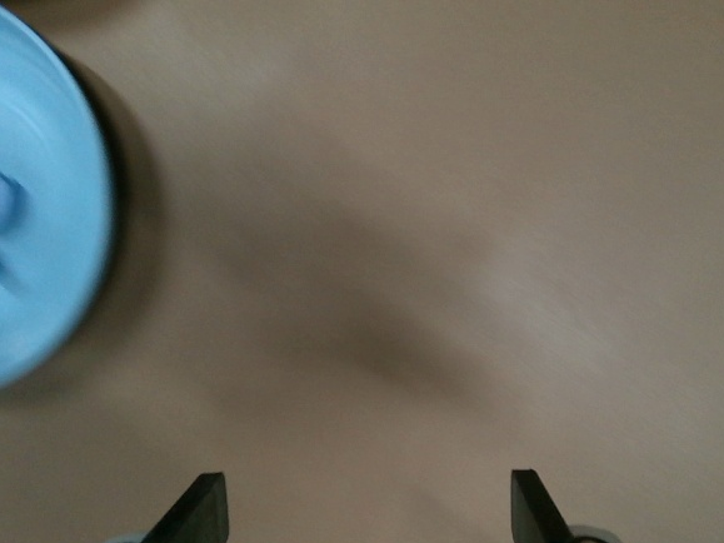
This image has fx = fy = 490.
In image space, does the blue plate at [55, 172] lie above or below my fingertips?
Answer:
Above
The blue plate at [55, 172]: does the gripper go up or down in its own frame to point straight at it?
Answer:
Up
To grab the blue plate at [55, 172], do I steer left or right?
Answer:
Left
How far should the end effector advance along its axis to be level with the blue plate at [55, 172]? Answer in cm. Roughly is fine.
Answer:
10 centimetres
